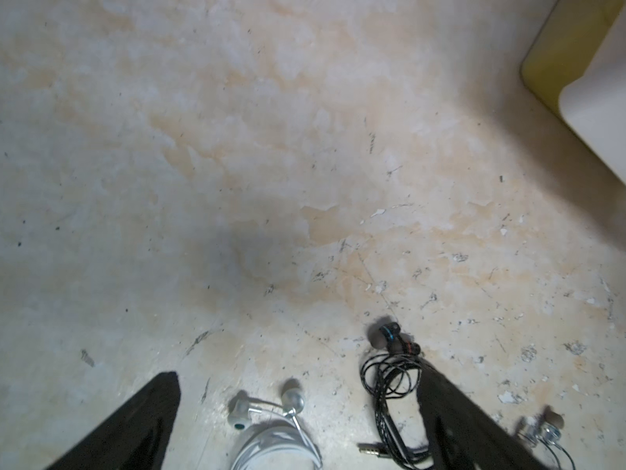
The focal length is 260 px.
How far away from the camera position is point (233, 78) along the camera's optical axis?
0.658 feet

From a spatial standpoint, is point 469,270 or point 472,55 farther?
point 472,55

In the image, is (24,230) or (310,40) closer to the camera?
(24,230)

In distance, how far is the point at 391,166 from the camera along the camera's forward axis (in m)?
0.223

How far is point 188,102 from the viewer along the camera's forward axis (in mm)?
189

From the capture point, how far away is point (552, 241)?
10.03 inches

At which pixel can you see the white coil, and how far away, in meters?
(278, 440), 0.169 meters

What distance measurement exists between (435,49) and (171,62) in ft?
0.761

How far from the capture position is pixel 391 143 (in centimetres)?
22.6

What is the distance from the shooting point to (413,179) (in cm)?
22.7

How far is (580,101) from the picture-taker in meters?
0.163

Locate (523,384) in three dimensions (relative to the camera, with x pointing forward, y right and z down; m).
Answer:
(0.226, 0.176, 0.117)

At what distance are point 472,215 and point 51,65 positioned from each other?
336 millimetres

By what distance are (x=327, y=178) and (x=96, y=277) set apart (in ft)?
0.553

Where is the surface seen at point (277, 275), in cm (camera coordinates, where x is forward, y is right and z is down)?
(18.8, -2.6, 2.7)

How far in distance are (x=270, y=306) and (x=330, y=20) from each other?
0.753 feet

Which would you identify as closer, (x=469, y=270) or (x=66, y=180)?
(x=66, y=180)

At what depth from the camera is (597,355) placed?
0.817ft
